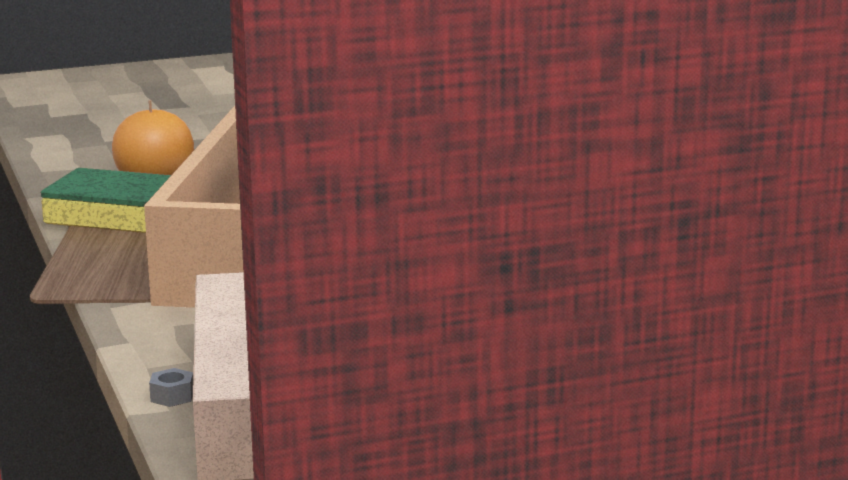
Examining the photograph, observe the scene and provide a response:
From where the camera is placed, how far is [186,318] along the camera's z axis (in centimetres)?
124.8

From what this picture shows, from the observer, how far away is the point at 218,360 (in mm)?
1050

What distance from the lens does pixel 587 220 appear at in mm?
704

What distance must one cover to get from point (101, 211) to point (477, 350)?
0.760m

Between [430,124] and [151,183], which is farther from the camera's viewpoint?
[151,183]

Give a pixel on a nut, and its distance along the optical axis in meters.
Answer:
[171, 387], 1.109 meters

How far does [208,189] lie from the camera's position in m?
1.369

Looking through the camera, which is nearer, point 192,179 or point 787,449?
point 787,449

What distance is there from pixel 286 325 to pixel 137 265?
68.6 centimetres

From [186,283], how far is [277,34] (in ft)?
2.113

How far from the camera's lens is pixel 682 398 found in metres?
0.747

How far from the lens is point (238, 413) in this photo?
1.005 metres

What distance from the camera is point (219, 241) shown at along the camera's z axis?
49.08 inches

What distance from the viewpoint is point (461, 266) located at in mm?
691

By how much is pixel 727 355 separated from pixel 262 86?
23.7 cm

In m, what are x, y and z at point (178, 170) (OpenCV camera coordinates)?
(-0.182, -0.051, 1.322)

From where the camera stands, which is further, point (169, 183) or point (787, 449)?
point (169, 183)

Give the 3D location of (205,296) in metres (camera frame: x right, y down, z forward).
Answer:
(-0.140, 0.036, 1.146)
